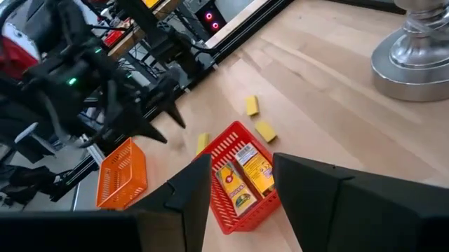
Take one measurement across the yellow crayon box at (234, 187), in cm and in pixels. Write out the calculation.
Physical span ≈ 3.1 cm
Endpoints: (227, 193), (243, 182)
Apparent span = √((243 - 227)² + (193 - 182)²) = 19 px
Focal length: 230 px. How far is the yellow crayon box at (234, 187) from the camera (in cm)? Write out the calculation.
Distance from the camera = focal length × physical span / apparent span = 230 × 3.1 / 19 = 37.5 cm
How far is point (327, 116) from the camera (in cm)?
36.4
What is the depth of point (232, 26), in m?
0.736
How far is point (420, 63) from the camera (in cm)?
28.4
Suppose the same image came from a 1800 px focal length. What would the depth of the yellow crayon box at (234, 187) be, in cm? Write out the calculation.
Distance from the camera = focal length × physical span / apparent span = 1800 × 3.1 / 19 = 293.7 cm
